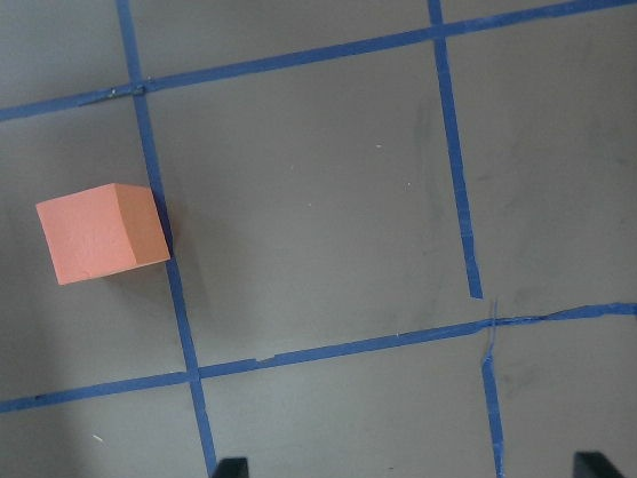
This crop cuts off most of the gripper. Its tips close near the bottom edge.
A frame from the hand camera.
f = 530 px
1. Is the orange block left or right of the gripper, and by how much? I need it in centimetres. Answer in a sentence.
The lateral offset of the orange block from the gripper fingertips is 19.9 cm left.
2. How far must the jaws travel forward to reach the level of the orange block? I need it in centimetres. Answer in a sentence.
In the gripper's forward direction, the gap from the tips to the orange block measures 21.6 cm.
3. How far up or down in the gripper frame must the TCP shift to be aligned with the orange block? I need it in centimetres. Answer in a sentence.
To line the gripper up with the orange block in its own frame, it must move 6.7 cm up.
